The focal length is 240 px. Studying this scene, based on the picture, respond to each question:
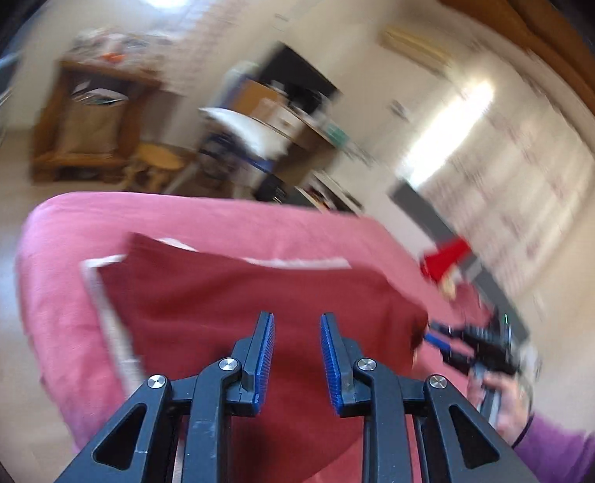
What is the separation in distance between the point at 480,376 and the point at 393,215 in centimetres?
180.0

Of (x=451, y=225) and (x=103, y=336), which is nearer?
(x=103, y=336)

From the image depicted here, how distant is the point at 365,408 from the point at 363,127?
93.23 inches

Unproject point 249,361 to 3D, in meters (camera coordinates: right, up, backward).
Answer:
(-0.017, -0.042, -0.076)

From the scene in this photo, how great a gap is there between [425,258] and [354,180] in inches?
35.55

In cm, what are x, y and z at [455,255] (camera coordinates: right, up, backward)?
(120.1, -8.9, -154.3)

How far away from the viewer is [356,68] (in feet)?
6.778

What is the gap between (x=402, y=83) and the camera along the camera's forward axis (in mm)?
1825

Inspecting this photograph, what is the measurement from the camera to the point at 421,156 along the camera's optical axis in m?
1.763

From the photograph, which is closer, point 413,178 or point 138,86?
point 138,86

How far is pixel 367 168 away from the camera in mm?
1993

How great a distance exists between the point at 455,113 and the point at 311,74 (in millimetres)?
1330

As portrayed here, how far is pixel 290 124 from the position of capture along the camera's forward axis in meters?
1.655

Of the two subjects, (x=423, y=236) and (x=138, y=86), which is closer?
(x=138, y=86)

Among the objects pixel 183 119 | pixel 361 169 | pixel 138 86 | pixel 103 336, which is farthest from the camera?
pixel 361 169

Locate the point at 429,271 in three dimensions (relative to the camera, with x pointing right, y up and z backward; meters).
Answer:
(0.984, -0.213, -1.583)

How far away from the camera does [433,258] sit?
160.0cm

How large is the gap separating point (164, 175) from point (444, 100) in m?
2.293

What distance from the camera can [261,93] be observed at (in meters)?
1.464

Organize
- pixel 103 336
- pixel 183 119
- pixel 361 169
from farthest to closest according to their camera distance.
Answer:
1. pixel 361 169
2. pixel 183 119
3. pixel 103 336

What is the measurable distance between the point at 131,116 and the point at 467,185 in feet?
7.478

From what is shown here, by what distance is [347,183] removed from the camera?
6.812 ft

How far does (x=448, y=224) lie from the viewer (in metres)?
1.652
